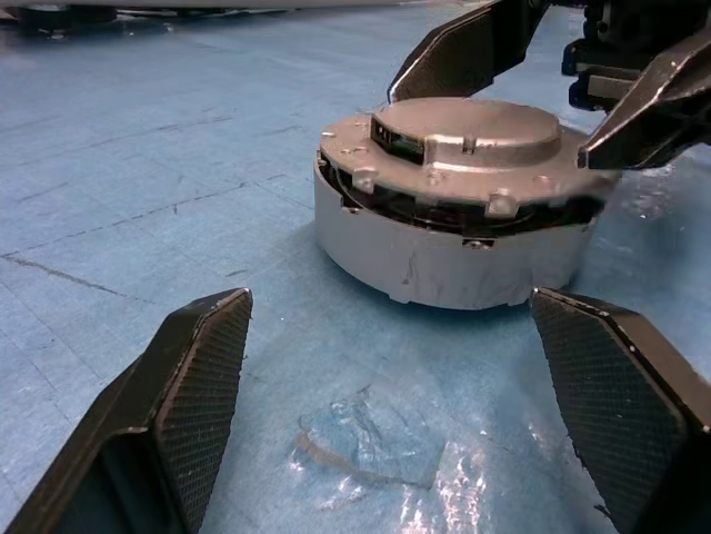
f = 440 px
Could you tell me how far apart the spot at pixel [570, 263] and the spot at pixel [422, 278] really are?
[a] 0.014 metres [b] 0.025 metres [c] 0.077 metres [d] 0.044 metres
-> d
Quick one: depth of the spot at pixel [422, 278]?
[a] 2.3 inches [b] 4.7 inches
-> b
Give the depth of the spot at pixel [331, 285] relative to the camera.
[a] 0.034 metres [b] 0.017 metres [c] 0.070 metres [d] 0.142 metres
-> d
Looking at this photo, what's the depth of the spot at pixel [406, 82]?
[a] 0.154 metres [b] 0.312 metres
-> a
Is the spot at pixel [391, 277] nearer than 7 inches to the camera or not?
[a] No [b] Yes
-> b
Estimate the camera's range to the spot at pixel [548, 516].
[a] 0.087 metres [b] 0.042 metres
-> a
